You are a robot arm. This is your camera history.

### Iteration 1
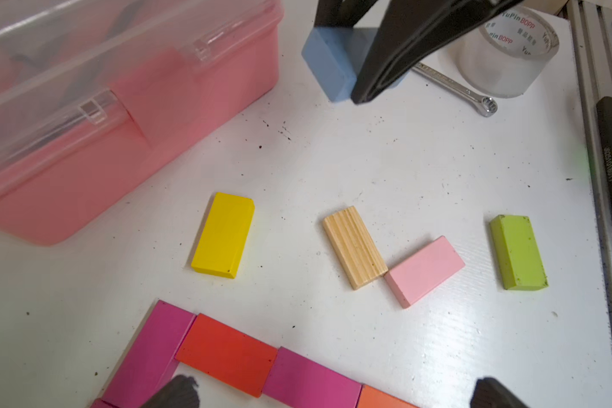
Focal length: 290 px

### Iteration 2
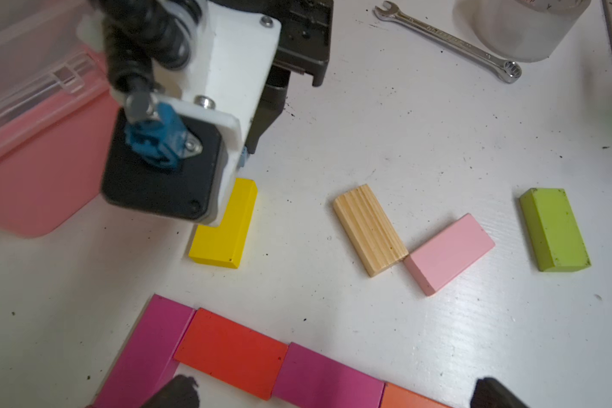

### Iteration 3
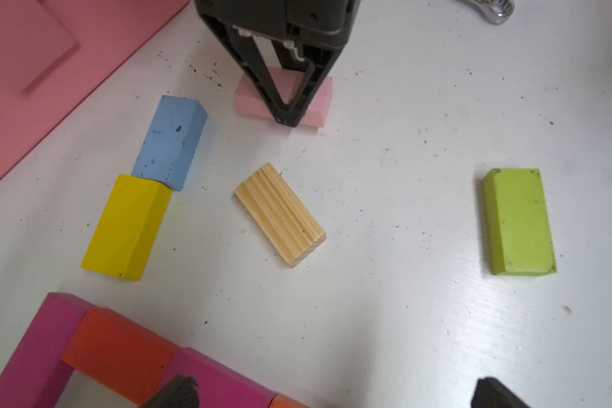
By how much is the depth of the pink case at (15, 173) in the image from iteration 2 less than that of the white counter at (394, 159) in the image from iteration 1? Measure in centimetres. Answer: 12.1 centimeters
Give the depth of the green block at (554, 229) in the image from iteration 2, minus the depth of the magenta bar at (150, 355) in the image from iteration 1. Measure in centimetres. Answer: 2.9 centimeters
